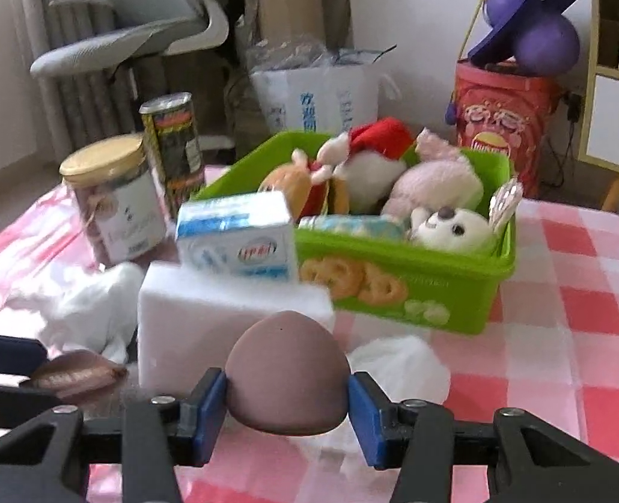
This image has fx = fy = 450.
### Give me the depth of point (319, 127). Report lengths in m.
approx. 1.164 metres

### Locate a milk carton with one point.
(240, 244)

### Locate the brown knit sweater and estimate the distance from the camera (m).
I'd need a view that shows the brown knit sweater, and this one doesn't.

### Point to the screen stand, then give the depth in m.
I can't find the screen stand in this picture.

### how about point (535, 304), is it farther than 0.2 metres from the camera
yes

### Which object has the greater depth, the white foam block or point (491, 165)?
point (491, 165)

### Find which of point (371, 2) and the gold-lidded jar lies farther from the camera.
point (371, 2)

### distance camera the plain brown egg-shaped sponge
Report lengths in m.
approx. 0.129 metres

